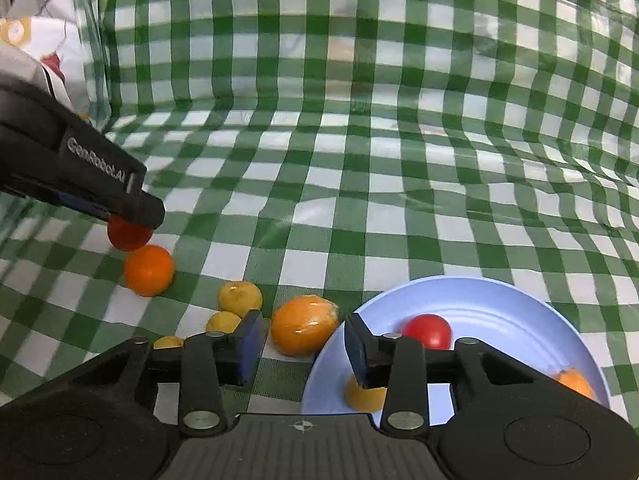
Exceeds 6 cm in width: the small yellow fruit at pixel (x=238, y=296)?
no
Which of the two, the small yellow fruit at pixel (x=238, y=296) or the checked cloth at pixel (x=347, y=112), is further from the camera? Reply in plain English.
Ranking the small yellow fruit at pixel (x=238, y=296) and the checked cloth at pixel (x=347, y=112) by depth, the farther comes out as the checked cloth.
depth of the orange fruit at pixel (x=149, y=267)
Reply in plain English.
The camera sees the orange fruit at pixel (x=149, y=267) at a depth of 22.0 cm.
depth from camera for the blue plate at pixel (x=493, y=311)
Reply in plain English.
The range from the camera to the blue plate at pixel (x=493, y=311) is 20.6 cm.
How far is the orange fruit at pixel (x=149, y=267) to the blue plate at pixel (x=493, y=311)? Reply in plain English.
distance from the orange fruit at pixel (x=149, y=267) to the blue plate at pixel (x=493, y=311) is roughly 23.8 cm
